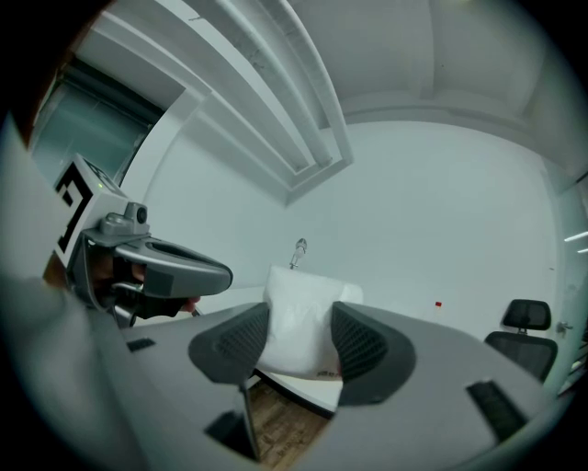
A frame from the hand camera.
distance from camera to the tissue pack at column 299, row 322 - 105 mm.
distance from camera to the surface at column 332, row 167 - 1057 mm.
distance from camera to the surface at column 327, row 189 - 1028 mm.
